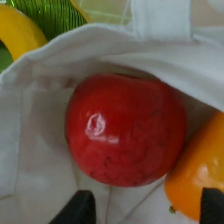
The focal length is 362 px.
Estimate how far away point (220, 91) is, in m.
0.176
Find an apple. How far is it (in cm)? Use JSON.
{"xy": [125, 129], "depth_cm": 19.5}
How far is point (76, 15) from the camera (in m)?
0.295
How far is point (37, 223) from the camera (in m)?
0.218
